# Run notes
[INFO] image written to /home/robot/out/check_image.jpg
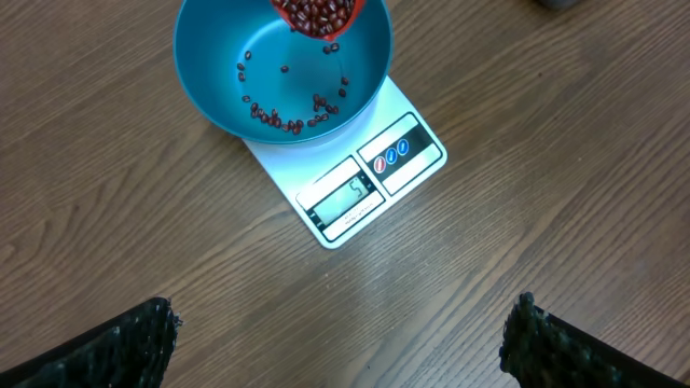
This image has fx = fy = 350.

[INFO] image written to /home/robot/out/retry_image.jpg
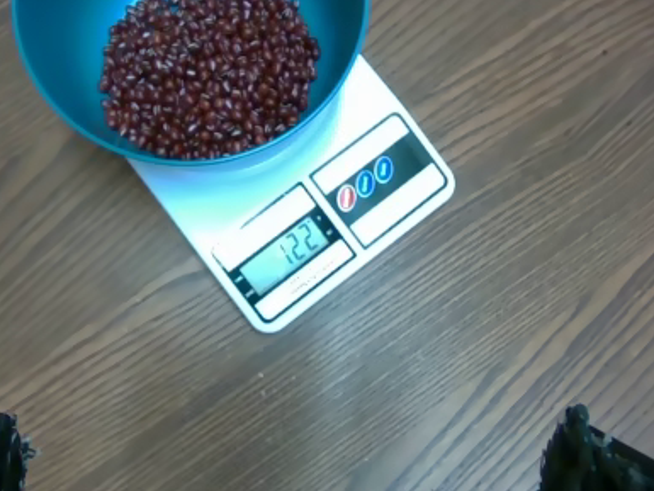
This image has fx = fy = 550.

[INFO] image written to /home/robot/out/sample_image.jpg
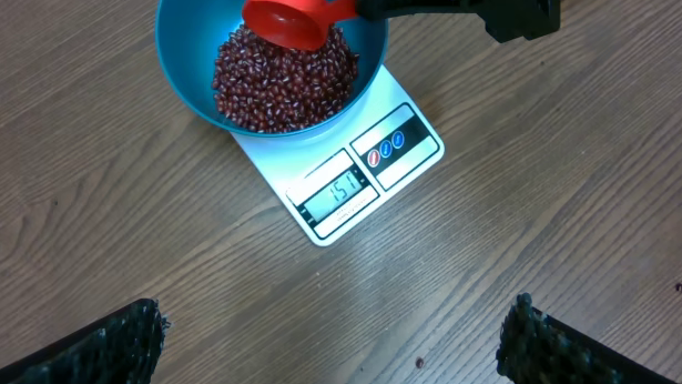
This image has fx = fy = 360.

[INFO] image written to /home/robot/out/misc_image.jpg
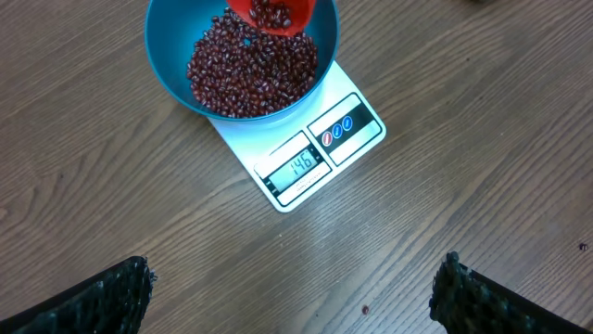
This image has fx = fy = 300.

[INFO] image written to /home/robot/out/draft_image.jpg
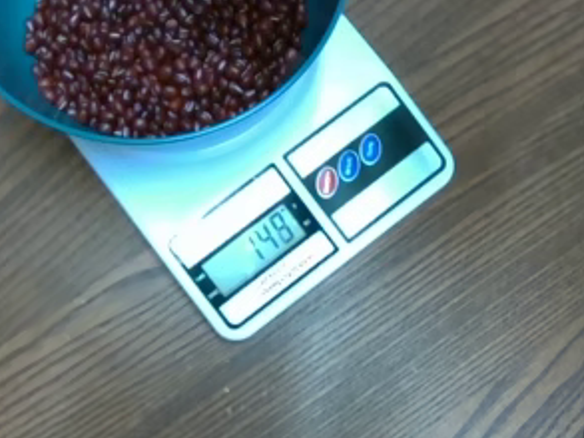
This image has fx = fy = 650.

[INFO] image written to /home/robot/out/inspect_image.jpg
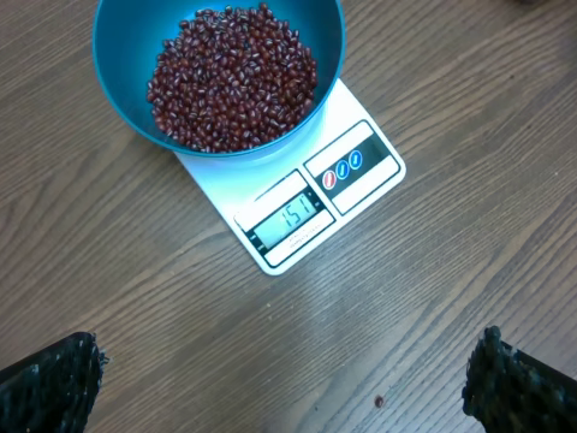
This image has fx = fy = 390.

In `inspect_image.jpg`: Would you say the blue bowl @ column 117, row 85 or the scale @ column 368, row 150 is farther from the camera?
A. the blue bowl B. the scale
B
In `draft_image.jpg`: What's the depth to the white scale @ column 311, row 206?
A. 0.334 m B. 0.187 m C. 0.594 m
A
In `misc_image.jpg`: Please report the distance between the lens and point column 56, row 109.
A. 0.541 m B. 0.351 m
B
